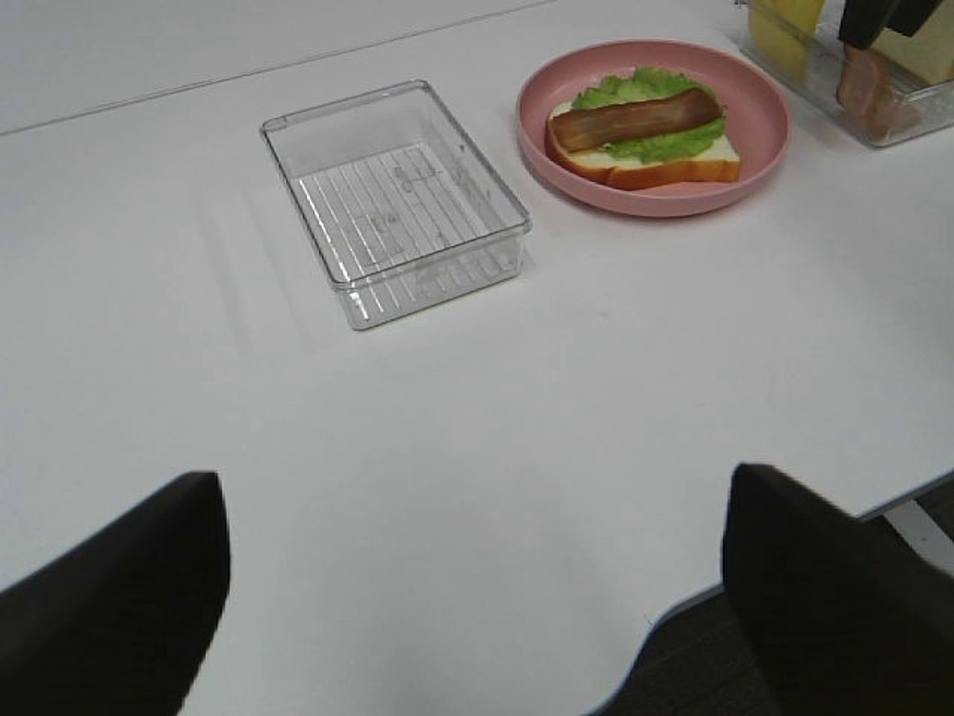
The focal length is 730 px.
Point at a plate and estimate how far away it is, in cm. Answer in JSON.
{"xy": [756, 108], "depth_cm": 58.5}
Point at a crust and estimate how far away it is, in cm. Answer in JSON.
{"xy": [687, 170], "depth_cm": 54.2}
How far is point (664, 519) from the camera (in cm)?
38.0
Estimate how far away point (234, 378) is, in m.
0.450
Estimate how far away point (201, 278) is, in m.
0.507
